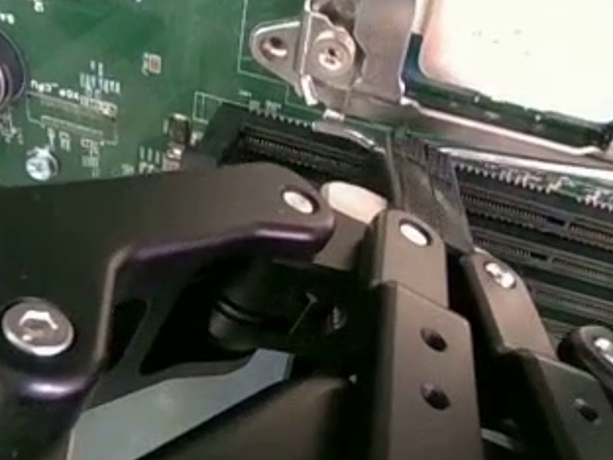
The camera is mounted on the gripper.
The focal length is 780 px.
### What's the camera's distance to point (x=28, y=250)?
approximately 0.081 m

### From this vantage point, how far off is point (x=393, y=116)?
approximately 0.155 m

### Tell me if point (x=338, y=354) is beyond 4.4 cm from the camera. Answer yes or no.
yes

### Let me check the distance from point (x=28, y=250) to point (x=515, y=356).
approximately 0.062 m

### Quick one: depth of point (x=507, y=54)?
approximately 0.135 m

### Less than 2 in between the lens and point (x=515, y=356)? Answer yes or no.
no

